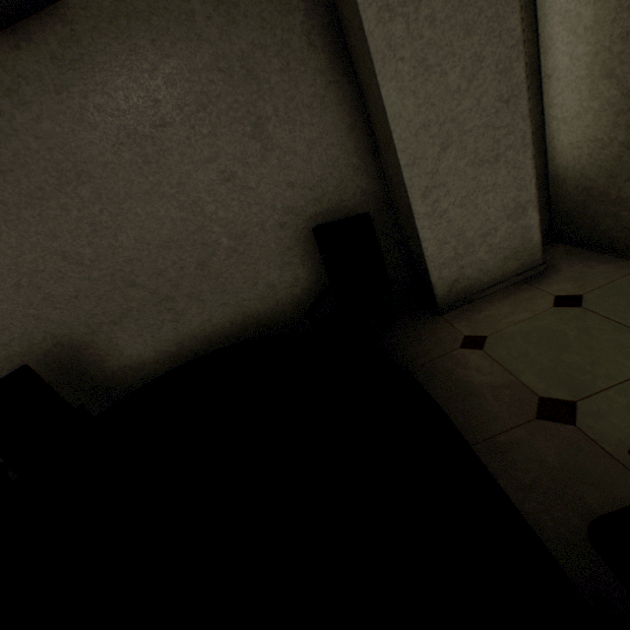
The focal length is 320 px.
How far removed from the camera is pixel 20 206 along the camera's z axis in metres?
2.37

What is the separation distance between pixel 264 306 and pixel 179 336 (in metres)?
0.85

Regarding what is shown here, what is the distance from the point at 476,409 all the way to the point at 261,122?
248 centimetres

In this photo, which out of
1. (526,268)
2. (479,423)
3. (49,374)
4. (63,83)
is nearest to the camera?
(479,423)

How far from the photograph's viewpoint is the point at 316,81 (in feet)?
7.59

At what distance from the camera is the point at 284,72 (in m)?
2.26

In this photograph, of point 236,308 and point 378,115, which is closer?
point 378,115

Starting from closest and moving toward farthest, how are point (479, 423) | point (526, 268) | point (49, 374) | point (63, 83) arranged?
point (479, 423) < point (63, 83) < point (526, 268) < point (49, 374)

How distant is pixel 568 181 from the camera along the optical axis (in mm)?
2656

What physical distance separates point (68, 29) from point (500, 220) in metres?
3.29

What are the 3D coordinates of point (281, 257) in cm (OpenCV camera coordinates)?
(-30, -51, 280)

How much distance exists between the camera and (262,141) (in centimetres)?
242

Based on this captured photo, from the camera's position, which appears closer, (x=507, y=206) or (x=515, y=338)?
(x=515, y=338)

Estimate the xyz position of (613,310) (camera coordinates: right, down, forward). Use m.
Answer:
(1.98, -0.03, 2.09)

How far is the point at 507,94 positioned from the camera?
217 centimetres

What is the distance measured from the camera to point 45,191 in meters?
2.35

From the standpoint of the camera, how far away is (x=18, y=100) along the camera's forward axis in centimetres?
212

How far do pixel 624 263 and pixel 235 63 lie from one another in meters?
3.25

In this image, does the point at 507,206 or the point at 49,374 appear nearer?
the point at 507,206

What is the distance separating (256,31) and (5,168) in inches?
80.0

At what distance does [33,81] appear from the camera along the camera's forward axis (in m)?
2.09

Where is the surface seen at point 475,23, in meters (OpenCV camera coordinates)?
(1.01, -1.83, 1.97)

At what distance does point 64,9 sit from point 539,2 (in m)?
3.22
